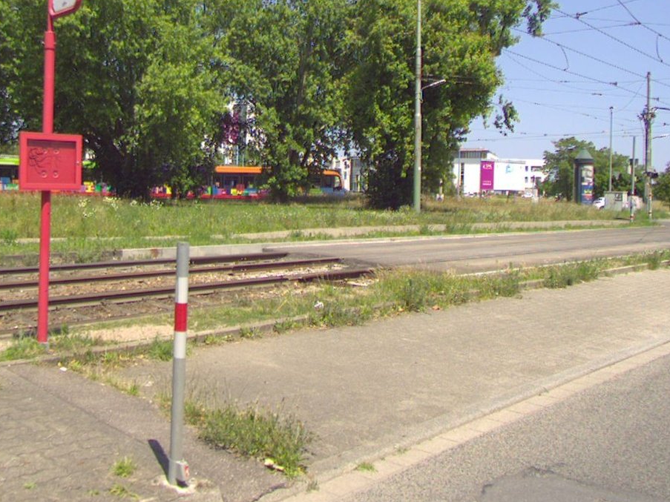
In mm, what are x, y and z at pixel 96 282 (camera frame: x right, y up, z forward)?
(-3588, -470, 10774)

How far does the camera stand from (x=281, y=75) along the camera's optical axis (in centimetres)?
4224

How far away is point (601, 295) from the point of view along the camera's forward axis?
11.7 m

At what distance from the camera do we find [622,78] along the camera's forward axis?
3054cm

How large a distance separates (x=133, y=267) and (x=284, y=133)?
33.1 meters

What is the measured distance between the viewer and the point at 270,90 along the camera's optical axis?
156ft

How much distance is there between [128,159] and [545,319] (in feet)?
112

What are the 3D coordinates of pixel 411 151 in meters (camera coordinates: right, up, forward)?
(3.63, 4.69, 36.95)

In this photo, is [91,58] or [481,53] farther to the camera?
[481,53]

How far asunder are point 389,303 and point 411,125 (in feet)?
96.9

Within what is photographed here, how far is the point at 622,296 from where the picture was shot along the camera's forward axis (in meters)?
11.6

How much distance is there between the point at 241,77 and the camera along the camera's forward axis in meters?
40.8

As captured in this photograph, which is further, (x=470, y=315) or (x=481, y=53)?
(x=481, y=53)

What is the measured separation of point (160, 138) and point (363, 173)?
11.3 m

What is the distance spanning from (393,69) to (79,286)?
2844 cm

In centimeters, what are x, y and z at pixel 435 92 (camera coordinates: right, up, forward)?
(499, 782, 3855)

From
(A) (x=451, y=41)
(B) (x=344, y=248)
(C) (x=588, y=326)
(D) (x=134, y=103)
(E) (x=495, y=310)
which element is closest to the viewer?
(C) (x=588, y=326)

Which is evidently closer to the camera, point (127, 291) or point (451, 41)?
point (127, 291)

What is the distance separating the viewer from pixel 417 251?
1762 cm

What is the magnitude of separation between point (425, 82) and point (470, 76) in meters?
3.34

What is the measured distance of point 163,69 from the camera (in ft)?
116

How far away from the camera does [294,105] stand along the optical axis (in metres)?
43.3

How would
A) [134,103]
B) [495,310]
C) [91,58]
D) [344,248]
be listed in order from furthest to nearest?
[134,103], [91,58], [344,248], [495,310]
